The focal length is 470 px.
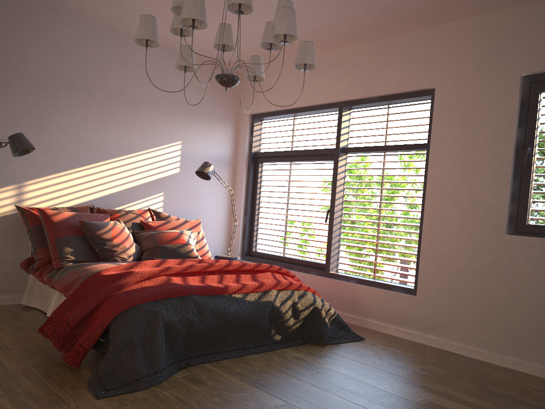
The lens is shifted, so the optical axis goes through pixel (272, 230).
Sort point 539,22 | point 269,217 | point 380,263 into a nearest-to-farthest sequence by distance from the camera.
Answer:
point 539,22 → point 380,263 → point 269,217

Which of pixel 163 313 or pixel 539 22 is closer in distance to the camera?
pixel 163 313

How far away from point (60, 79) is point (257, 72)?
7.62 ft

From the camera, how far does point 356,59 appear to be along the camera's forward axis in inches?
195

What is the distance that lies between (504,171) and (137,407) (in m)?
3.26

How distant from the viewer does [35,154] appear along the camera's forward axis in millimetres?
4659

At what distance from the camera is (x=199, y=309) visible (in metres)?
3.34

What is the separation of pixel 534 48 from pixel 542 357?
240cm

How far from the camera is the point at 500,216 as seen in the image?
12.7ft

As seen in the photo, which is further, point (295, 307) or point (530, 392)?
point (295, 307)

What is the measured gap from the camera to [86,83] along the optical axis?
494 centimetres

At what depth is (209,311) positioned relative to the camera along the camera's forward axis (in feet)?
11.1

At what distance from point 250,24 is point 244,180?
213 centimetres

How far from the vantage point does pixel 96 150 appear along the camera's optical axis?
16.6ft

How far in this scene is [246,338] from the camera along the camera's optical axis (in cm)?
363

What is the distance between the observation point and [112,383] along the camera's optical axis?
276cm

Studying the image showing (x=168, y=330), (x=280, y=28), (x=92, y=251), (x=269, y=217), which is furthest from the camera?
(x=269, y=217)

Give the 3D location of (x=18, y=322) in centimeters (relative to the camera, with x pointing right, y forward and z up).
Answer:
(-215, 399, -78)

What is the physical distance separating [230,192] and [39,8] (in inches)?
108

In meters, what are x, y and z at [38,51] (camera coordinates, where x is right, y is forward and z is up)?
(-2.28, 4.60, 1.75)

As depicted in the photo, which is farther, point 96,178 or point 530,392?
point 96,178

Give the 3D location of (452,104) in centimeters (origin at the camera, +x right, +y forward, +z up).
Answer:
(160, 419, 112)

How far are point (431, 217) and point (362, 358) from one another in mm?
1463
